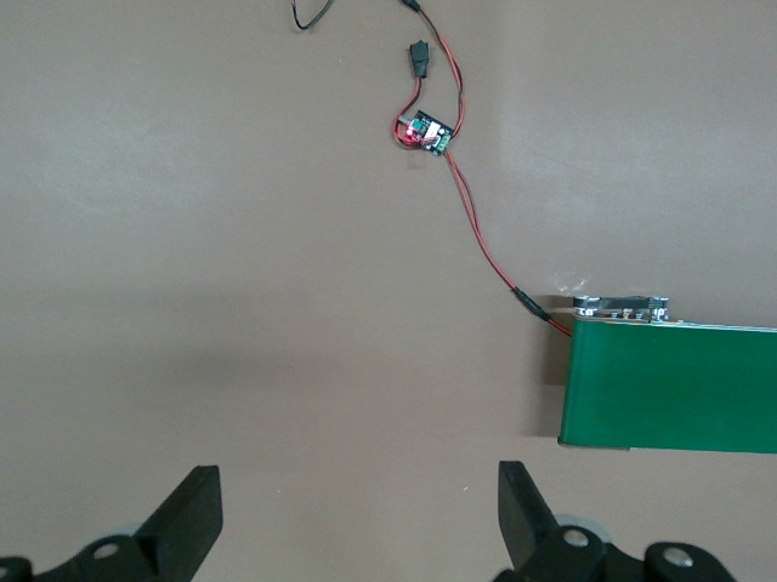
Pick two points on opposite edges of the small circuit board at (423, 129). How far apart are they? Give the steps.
Real span ≈ 5.5 cm
Edges: (407, 120), (447, 144)
Span in the image = √((447 - 407)² + (144 - 120)²) = 47 px
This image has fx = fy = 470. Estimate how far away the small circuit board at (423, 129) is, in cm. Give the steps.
Depth = focal length · real span / span in the image = 470 · 5.5 / 47 = 55.0 cm
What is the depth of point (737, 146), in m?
0.564
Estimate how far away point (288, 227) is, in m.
0.576
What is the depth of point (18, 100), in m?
0.549
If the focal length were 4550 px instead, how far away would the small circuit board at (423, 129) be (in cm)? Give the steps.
Depth = focal length · real span / span in the image = 4550 · 5.5 / 47 = 532.4 cm
